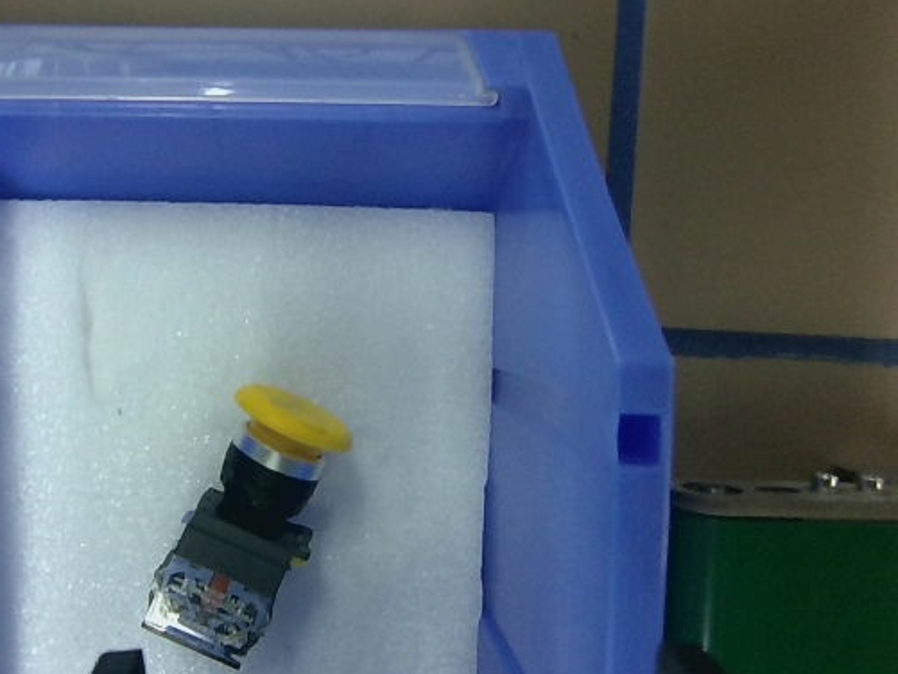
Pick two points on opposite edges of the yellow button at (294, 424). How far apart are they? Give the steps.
Real span ≈ 3.5 cm
Opposite edges: (237, 399), (347, 447)
Span in pixels = √((347 - 237)² + (447 - 399)²) = 120 px
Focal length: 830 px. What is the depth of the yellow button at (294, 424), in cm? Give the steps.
Depth = focal length × real span / span in pixels = 830 × 3.5 / 120 = 24.2 cm
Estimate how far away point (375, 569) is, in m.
0.273
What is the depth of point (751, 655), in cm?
23.5
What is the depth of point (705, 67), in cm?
29.4
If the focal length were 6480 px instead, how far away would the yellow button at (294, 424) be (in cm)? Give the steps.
Depth = focal length × real span / span in pixels = 6480 × 3.5 / 120 = 189.0 cm
